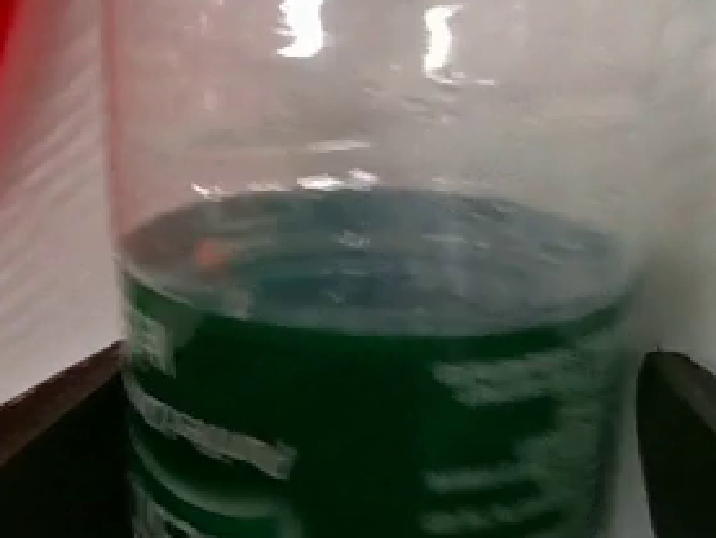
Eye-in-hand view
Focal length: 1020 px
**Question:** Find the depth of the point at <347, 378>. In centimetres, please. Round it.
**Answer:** 10

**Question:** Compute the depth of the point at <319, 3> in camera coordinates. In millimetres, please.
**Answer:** 149

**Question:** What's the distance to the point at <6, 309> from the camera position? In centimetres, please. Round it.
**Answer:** 20

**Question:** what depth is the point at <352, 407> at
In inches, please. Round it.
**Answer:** 4

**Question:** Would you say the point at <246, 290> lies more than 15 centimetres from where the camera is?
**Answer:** no

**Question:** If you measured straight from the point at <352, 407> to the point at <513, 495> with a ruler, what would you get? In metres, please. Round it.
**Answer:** 0.02

